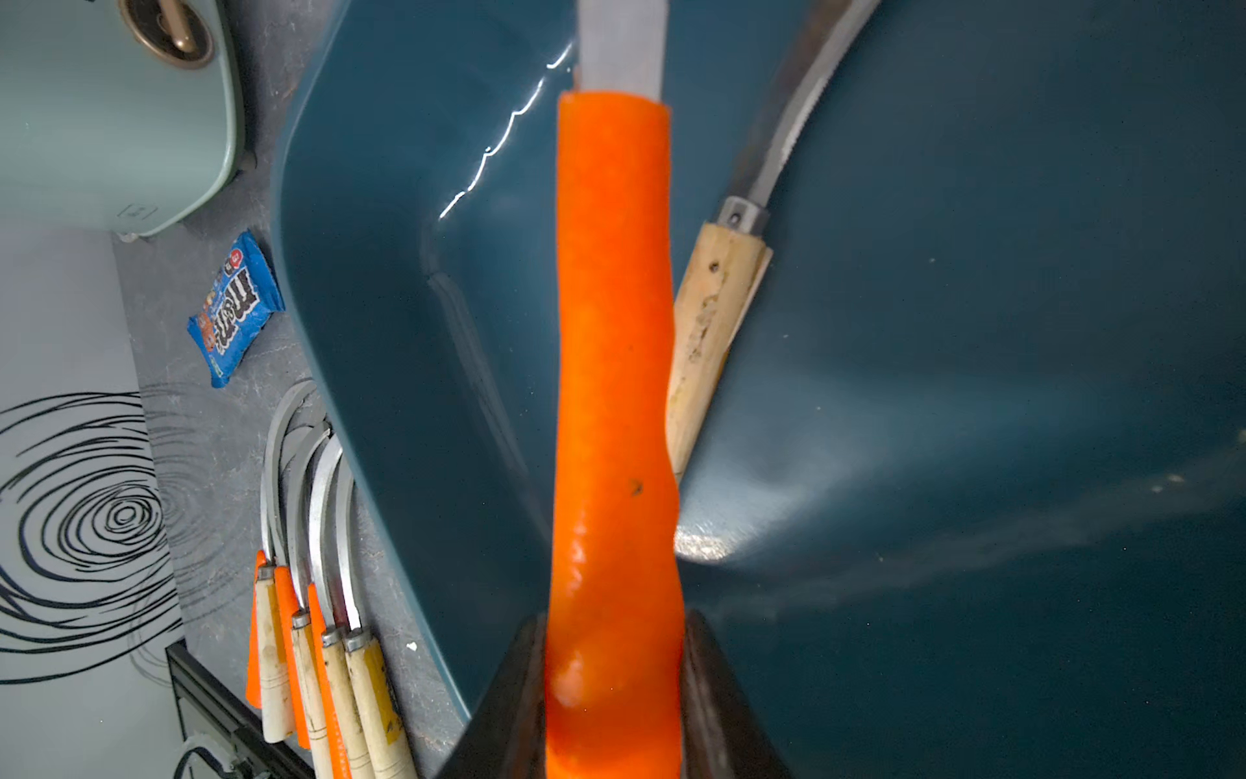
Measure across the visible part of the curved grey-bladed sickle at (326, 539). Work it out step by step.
True size ~ 13.3 cm
Edge pixels: (324, 448), (329, 628)
Size in the image = sqrt((329 - 324)**2 + (628 - 448)**2) = 180 px
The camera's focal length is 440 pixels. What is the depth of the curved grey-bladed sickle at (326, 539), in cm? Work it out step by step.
Depth = focal length * true size / size in the image = 440 * 13.3 / 180 = 32.5 cm
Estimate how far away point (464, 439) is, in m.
0.193
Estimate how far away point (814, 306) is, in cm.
13.9
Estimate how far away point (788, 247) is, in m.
0.140
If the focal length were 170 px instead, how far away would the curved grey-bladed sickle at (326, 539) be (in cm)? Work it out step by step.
Depth = focal length * true size / size in the image = 170 * 13.3 / 180 = 12.6 cm
